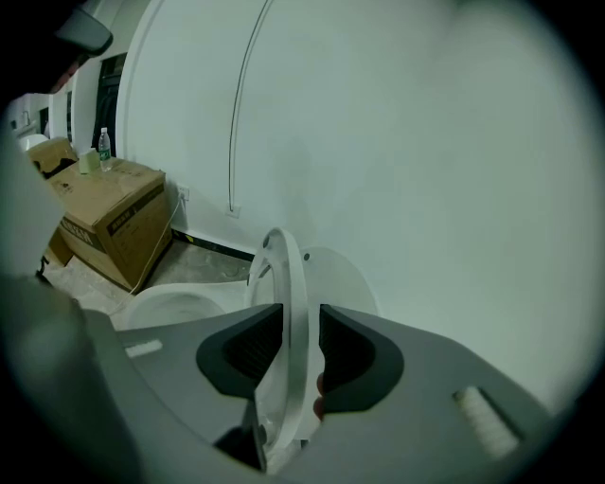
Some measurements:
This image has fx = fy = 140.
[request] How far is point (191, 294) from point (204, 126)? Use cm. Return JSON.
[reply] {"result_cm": 73.1}
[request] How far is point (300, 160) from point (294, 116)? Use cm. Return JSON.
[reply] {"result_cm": 20.3}
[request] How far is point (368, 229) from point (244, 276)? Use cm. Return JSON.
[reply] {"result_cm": 84.5}
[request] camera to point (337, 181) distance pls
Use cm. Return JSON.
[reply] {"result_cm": 71.5}
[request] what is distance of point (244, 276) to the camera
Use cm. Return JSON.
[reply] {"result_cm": 96.1}
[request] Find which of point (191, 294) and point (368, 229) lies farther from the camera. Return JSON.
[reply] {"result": "point (368, 229)"}
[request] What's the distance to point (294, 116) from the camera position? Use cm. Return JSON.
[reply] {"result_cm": 50.1}
